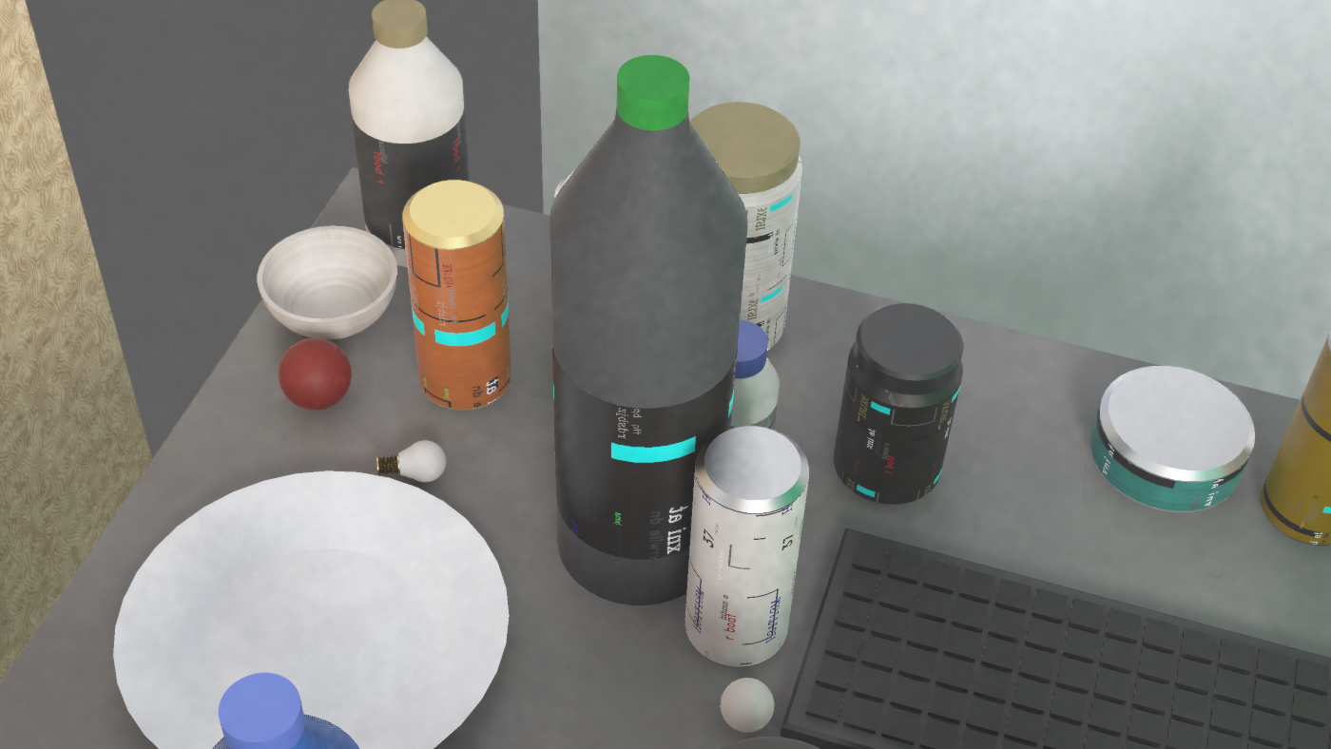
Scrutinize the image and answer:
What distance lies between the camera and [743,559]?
84.8 cm

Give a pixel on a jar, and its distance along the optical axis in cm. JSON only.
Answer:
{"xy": [898, 403], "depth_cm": 92.9}

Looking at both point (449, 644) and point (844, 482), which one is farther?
point (844, 482)

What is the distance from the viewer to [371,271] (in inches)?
42.76

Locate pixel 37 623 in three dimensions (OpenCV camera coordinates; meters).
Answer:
(-0.485, 0.192, 1.397)

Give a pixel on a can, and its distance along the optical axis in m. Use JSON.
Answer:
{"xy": [458, 293], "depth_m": 0.958}

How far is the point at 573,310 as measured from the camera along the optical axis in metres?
0.803

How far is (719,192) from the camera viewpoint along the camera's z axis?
0.779 m

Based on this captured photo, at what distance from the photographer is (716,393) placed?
84.6cm

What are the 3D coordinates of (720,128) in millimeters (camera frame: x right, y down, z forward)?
(30, -133, 980)

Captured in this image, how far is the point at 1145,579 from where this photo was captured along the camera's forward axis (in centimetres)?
96.5

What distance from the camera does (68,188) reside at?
4.212 feet

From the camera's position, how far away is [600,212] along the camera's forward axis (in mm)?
769

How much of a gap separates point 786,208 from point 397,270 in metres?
0.262

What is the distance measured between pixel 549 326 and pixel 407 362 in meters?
0.087

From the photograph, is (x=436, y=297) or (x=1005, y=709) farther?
(x=436, y=297)

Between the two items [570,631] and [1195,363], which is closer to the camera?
[570,631]

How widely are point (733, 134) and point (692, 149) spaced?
21.9 centimetres

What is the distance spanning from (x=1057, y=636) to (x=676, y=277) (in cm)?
29.9
